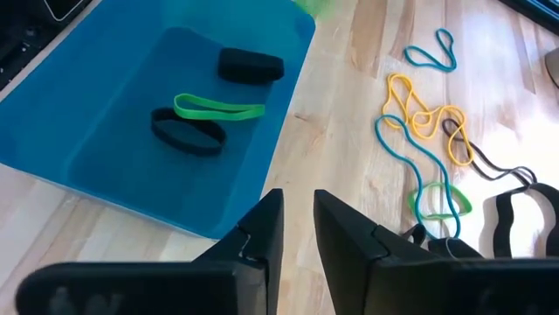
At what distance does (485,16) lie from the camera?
0.466 meters

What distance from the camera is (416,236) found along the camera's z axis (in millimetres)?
232

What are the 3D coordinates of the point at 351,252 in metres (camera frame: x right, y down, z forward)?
(0.017, 0.023, 0.067)

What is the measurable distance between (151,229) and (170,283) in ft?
0.562

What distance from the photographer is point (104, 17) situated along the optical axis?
0.556ft

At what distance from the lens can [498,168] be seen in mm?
324

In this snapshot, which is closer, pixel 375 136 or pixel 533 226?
pixel 375 136

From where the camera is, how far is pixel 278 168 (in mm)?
236

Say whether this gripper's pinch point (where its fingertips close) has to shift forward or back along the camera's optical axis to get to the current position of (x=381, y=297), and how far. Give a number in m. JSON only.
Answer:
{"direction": "back", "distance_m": 0.055}

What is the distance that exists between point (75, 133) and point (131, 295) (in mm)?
190

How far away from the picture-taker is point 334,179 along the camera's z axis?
249 millimetres

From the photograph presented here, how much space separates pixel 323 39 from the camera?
1.031 ft

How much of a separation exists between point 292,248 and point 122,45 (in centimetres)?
19.0

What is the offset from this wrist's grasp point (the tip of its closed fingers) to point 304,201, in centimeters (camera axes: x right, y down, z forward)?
(1.1, 1.8, 12.2)

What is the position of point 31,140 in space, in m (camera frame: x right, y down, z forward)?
(-0.130, -0.008, 0.149)

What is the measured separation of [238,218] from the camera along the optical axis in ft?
0.676

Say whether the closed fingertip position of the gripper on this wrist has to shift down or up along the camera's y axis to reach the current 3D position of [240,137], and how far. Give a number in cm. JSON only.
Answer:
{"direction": "up", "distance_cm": 3.4}

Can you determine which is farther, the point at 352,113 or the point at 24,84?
the point at 352,113

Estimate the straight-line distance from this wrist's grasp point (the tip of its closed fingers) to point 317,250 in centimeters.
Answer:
12.4

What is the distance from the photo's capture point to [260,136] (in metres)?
0.231

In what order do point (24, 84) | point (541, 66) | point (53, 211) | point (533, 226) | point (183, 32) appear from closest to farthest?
1. point (24, 84)
2. point (53, 211)
3. point (183, 32)
4. point (533, 226)
5. point (541, 66)

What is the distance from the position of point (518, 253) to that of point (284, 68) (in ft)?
0.972

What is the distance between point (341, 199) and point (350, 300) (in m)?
0.177

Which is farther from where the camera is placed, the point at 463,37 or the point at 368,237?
the point at 463,37

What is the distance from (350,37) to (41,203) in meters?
0.325

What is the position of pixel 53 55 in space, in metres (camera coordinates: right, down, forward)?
(-0.113, -0.051, 0.142)

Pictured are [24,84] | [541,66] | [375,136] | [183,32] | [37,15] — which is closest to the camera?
[24,84]
